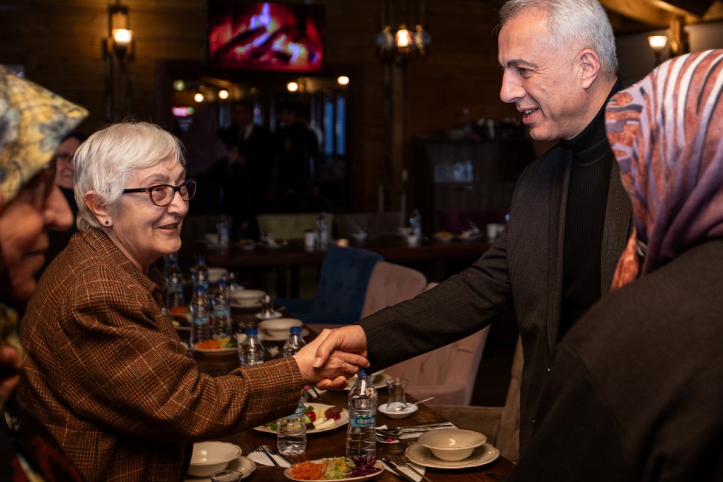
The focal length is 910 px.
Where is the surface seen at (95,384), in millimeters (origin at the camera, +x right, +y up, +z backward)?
(-512, -275, -1782)

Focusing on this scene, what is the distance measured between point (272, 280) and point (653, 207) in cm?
909

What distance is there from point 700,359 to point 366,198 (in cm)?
1003

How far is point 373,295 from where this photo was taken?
14.6 feet

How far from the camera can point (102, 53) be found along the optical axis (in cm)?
987

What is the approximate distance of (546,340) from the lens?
6.75ft

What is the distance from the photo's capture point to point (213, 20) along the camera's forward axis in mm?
9909

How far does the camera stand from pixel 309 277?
11.0 m

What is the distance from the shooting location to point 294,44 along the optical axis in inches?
402

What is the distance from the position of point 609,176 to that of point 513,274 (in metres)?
0.32

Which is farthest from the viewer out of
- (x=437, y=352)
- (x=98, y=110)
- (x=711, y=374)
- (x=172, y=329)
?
(x=98, y=110)

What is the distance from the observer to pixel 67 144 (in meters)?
4.44

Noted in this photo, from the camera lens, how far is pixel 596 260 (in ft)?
6.77

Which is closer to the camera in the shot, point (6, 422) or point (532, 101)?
point (6, 422)

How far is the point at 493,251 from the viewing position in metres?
2.35

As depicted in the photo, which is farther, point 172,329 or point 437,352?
point 437,352

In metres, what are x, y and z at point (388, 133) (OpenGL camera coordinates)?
(0.32, 1.31, -11.00)

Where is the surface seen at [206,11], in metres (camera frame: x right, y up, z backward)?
(-1.74, 2.58, -10.21)

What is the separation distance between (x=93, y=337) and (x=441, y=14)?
10.1 m

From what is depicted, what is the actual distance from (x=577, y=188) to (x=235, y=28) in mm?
8367

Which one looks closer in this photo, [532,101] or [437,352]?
[532,101]

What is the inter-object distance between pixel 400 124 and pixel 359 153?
2.04ft

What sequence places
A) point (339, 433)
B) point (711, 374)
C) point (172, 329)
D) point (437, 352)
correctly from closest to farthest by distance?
point (711, 374) < point (172, 329) < point (339, 433) < point (437, 352)
